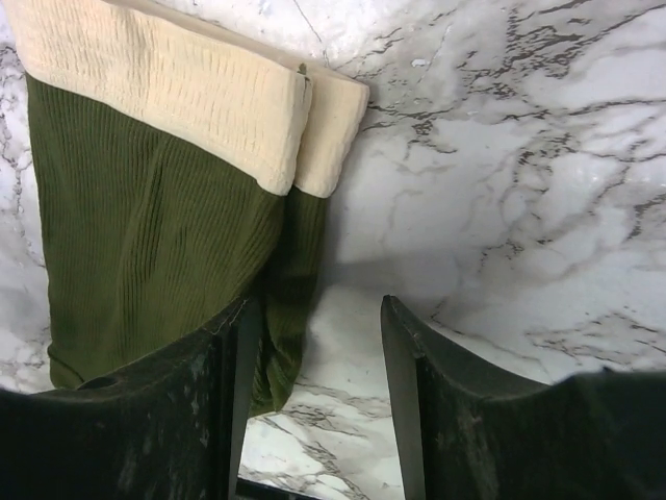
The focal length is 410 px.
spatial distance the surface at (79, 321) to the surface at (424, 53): 22.3 cm
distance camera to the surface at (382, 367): 16.7 cm
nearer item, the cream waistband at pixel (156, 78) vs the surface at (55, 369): the cream waistband at pixel (156, 78)
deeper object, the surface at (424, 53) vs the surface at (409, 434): the surface at (424, 53)
